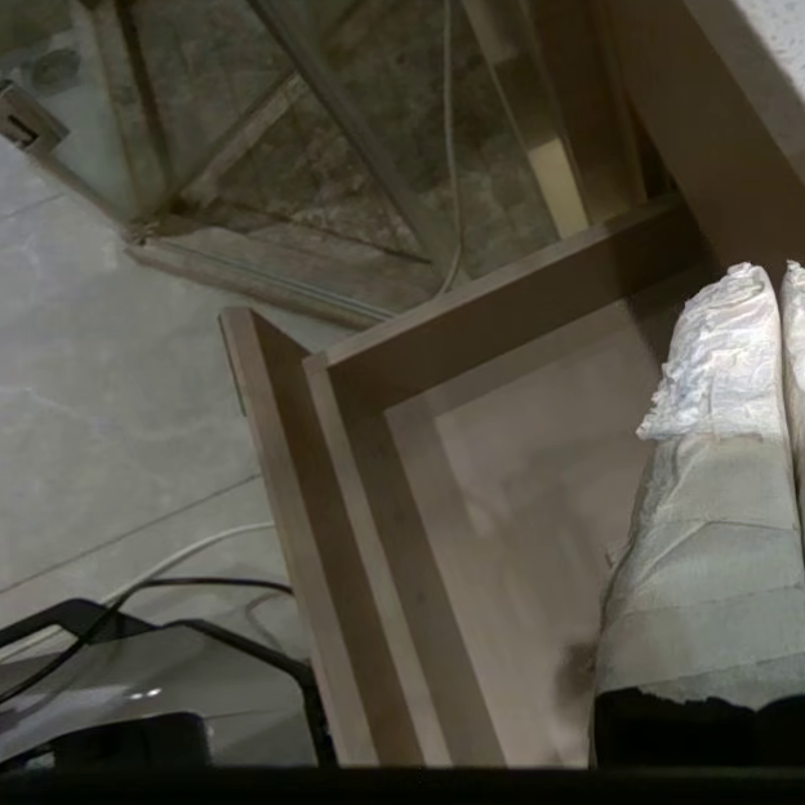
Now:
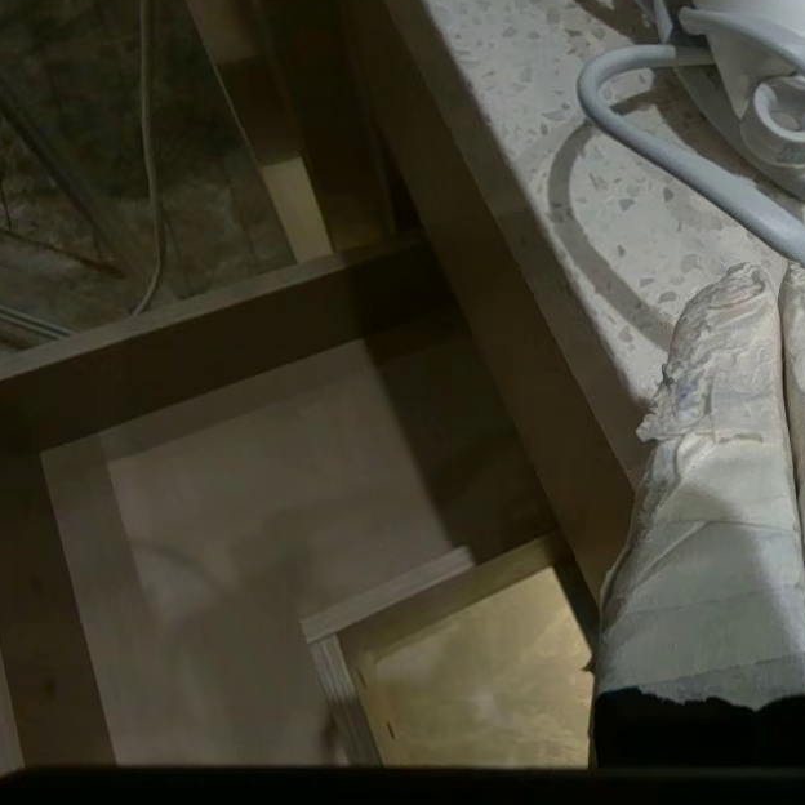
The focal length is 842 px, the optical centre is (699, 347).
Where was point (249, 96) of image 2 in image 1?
[520, 92]
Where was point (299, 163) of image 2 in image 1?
[558, 144]
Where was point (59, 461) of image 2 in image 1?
[399, 416]
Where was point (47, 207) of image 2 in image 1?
[353, 206]
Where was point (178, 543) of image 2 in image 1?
[494, 482]
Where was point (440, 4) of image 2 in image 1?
[755, 13]
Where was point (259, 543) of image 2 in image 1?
[557, 481]
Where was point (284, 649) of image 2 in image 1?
[586, 570]
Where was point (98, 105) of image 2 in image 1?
[381, 113]
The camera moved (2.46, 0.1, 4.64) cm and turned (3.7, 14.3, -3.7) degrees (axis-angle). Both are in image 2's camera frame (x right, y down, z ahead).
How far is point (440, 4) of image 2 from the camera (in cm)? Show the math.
In image 1: (755, 13)
Lens distortion: small
Without the rotation = (755, 13) rotated by (-3.7, -14.3, 3.7) degrees = (564, 69)
Shift in x = 564 − 440 = 124 px
Pixels from centre = 564 − 699 = -135 px
Depth = (focal length × move right − pixels from centre × move ahead) ÷ shift = (842 × 2.46 − (-135) × 4.64) ÷ 124 = (2071.32 − (-626.4)) ÷ 124 = 2697.72 ÷ 124 = 21.8 cm
